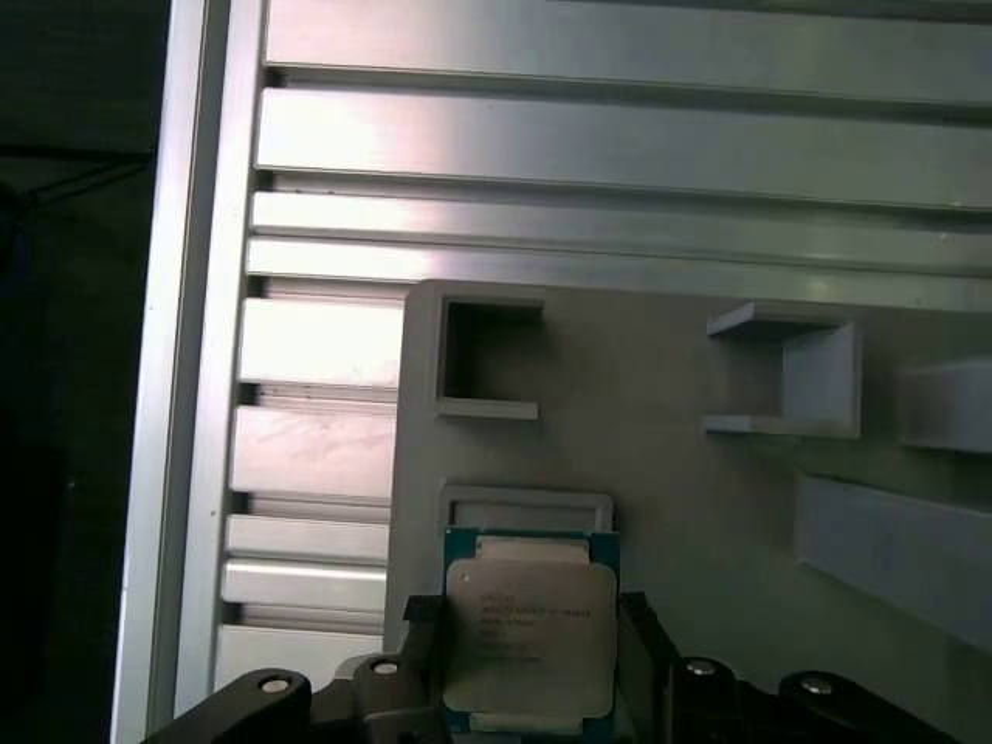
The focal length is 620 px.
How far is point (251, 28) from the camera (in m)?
0.23
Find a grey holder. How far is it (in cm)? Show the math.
Pixel: (817, 349)
Edges: (781, 434), (786, 310)
Size in pixels = √((786 − 781)² + (434 − 310)²) = 124 px
Actual size ≈ 3.6 cm
Distance = focal length × actual size / size in pixels = 620 × 3.6 / 124 = 18.0 cm
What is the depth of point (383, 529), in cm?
22.3
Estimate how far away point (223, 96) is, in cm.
23.1
